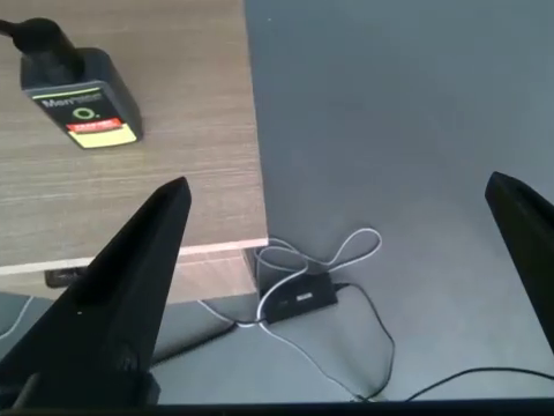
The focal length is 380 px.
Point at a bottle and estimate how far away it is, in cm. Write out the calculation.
Position in the image: (73, 86)
Edges: (40, 107), (98, 49)
Span in pixels = sqrt((98 - 40)**2 + (107 - 49)**2) = 82 px
Real span ~ 6.7 cm
Depth = focal length * real span / span in pixels = 380 * 6.7 / 82 = 31.0 cm
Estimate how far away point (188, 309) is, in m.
1.00
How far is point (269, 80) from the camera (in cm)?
126.7
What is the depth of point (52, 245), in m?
0.34
